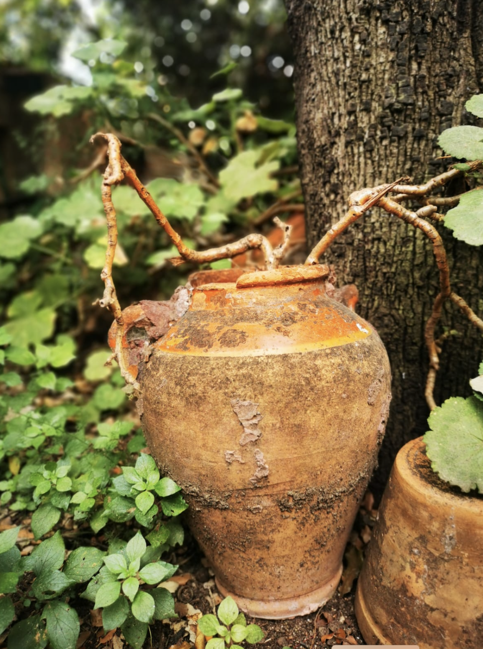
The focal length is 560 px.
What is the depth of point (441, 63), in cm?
77.2
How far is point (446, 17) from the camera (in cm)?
76.1
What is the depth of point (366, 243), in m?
0.851
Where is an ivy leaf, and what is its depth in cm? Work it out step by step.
Pixel: (457, 442)
Edges: (453, 397), (462, 490)
Apparent size = √((462 - 453)² + (490 - 397)²) = 93 px
Actual size ≈ 10.5 cm
Distance = focal length × actual size / apparent size = 560 × 10.5 / 93 = 63.2 cm
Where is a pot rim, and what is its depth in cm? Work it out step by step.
Pixel: (259, 276)
Edges: (188, 279), (329, 273)
Apparent size = √((329 - 188)² + (279 - 273)²) = 141 px
Actual size ≈ 17.2 cm
Distance = focal length × actual size / apparent size = 560 × 17.2 / 141 = 68.3 cm
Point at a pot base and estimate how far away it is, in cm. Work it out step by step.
Pixel: (286, 604)
Edges: (223, 596), (334, 593)
Apparent size = √((334 - 223)² + (596 - 593)²) = 111 px
Actual size ≈ 13.9 cm
Distance = focal length × actual size / apparent size = 560 × 13.9 / 111 = 70.1 cm
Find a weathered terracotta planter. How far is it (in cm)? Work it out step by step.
Pixel: (268, 429)
Edges: (257, 273), (280, 616)
Apparent size = √((280 - 257)² + (616 - 273)²) = 344 px
Actual size ≈ 39.4 cm
Distance = focal length × actual size / apparent size = 560 × 39.4 / 344 = 64.1 cm
